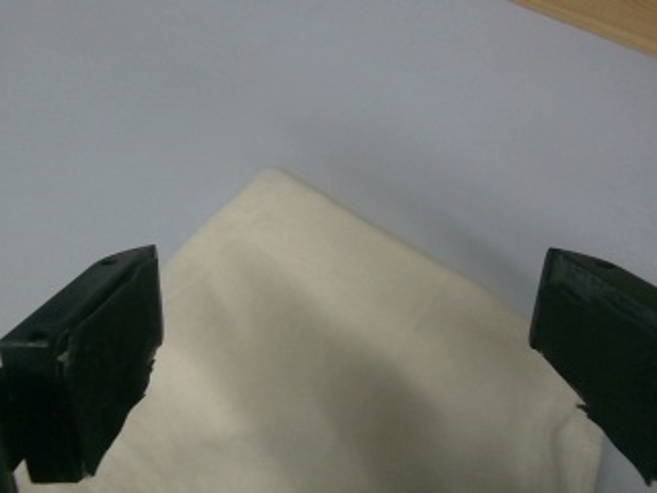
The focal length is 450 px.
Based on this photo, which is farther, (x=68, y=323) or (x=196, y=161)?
(x=196, y=161)

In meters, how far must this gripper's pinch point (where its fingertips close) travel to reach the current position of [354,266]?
0.065

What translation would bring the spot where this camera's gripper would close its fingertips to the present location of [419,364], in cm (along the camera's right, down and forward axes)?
(3.0, 3.5, 4.5)

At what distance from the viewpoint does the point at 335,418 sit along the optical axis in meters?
0.152

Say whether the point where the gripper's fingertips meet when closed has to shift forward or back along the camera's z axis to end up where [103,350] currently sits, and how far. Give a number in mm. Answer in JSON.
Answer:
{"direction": "back", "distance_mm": 44}

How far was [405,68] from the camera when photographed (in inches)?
8.81

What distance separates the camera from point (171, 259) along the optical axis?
186mm

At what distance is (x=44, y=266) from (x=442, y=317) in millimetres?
171

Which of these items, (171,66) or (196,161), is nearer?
(196,161)

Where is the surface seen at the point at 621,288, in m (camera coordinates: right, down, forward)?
(0.048, 0.007, 0.076)

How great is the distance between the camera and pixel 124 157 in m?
0.216

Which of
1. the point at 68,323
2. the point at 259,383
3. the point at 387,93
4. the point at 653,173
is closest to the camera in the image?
the point at 68,323

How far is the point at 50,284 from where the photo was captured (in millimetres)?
186

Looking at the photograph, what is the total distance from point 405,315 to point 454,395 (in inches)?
1.25

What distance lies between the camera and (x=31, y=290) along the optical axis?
0.607 feet

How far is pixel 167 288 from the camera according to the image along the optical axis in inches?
7.09

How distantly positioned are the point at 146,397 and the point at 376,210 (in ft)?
0.378

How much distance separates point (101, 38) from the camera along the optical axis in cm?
26.4

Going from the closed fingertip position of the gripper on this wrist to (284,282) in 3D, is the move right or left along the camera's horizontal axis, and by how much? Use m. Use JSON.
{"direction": "left", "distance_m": 0.020}

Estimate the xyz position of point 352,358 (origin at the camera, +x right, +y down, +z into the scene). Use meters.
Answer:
(0.008, 0.040, 0.161)

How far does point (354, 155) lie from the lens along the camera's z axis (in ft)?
0.665

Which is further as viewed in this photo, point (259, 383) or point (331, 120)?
point (331, 120)

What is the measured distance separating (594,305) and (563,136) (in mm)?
144

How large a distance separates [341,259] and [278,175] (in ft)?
0.170

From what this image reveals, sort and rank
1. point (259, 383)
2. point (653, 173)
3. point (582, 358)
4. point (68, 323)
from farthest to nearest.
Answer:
1. point (653, 173)
2. point (259, 383)
3. point (582, 358)
4. point (68, 323)

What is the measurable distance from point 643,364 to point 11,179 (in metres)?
0.261

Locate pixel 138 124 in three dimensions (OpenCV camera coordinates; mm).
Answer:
(-99, -64, 226)
